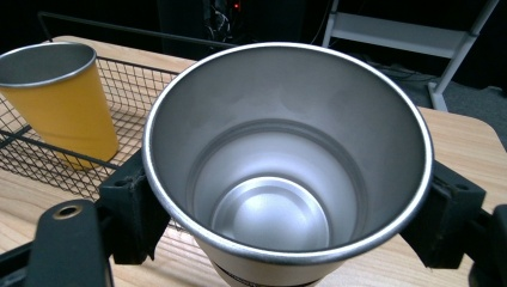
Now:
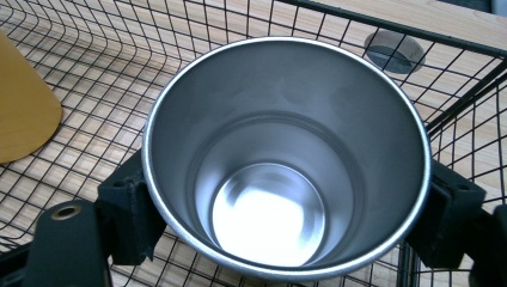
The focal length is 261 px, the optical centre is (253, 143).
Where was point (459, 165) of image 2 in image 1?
hidden
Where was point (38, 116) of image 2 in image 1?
[110, 143]
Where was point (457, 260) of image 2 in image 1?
on the gripper
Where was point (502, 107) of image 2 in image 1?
hidden
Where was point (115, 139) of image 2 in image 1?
hidden
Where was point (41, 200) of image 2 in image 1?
hidden
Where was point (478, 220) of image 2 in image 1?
on the gripper
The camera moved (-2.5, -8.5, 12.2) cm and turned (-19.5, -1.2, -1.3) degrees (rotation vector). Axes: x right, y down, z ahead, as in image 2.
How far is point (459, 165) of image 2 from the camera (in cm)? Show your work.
Same point in image 1: hidden, so can't triangulate
Estimated depth ≈ 16.9 cm
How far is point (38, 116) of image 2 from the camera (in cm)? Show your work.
Same point in image 1: (110, 143)
Lens distortion: small
With the camera's turn undone = (110, 143) rotated by (19.5, 1.2, 1.3) degrees = (109, 48)
Shift in x = 109 - 38 = 71 px
Pixels from centre = 109 - 253 = -144 px
Depth = (focal length × move right - pixels from centre × move ahead) / shift = (261 × (-2.5) - (-144) × 12.2) / 71 = (-652.5 - (-1756.8)) / 71 = 1104.3 / 71 = 15.6 cm
